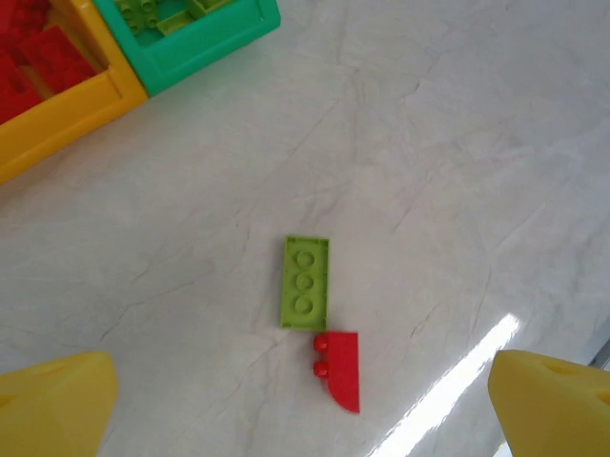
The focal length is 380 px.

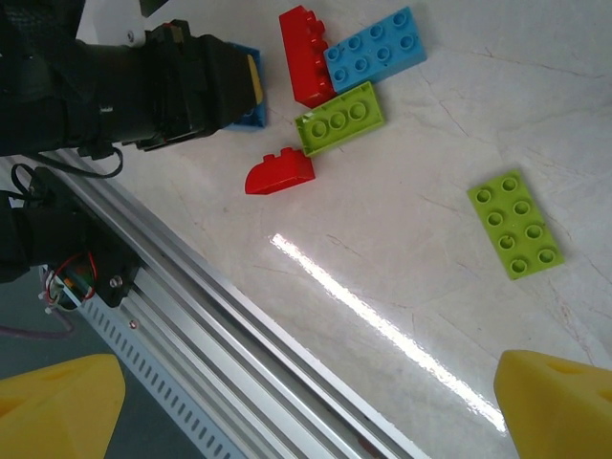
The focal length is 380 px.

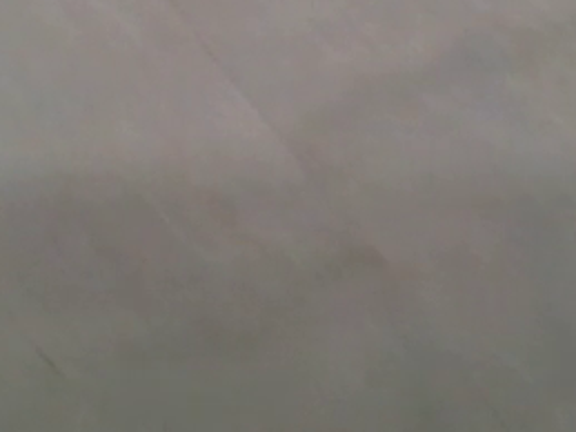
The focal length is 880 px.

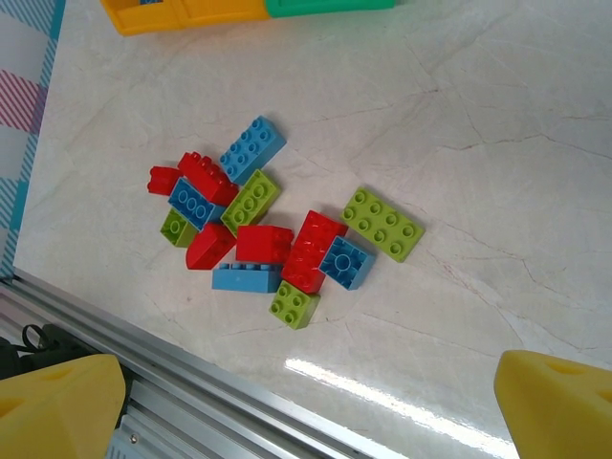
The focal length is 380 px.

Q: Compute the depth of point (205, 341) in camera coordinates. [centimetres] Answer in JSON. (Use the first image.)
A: {"result_cm": 25.1}
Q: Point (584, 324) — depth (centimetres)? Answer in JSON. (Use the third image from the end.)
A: {"result_cm": 22.8}
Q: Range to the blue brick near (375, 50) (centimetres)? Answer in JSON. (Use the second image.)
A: {"result_cm": 25.3}
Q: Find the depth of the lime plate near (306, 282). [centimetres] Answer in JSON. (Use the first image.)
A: {"result_cm": 25.9}
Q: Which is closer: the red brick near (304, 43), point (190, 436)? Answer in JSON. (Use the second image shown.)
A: {"result": "red brick near (304, 43)"}
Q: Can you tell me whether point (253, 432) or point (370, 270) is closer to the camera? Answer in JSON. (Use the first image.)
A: {"result": "point (253, 432)"}
